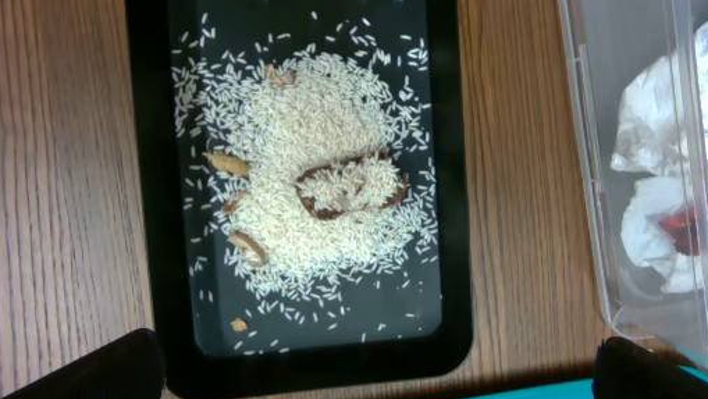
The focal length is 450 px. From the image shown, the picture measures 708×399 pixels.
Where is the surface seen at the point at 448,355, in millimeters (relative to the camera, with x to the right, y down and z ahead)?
(66, 109, 313)

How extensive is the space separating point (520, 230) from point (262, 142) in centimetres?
18.8

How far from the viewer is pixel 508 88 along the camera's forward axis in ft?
1.01

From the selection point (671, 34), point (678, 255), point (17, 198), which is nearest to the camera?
point (671, 34)

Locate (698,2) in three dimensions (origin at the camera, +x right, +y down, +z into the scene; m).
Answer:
(0.251, -0.144, 0.309)

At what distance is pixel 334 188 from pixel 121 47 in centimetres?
15.9

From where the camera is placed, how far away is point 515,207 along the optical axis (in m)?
0.31

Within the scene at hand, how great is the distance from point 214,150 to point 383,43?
0.430 feet

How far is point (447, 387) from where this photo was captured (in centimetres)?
31.5

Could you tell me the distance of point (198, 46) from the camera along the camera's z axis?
294mm

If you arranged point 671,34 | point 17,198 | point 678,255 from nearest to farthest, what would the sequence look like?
point 671,34
point 678,255
point 17,198

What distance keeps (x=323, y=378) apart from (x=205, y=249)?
11.7 centimetres

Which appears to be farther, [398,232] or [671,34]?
[398,232]

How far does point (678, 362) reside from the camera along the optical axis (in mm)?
321

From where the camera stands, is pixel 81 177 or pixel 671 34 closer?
pixel 671 34

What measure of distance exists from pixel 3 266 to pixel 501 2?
1.198 ft

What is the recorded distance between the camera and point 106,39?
28.8 cm

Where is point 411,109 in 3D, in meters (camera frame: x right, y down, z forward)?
(0.039, -0.061, 0.304)

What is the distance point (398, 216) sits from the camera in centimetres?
30.6

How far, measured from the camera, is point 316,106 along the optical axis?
299 mm

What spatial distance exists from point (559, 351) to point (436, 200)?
14.4 cm

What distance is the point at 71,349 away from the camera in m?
0.30
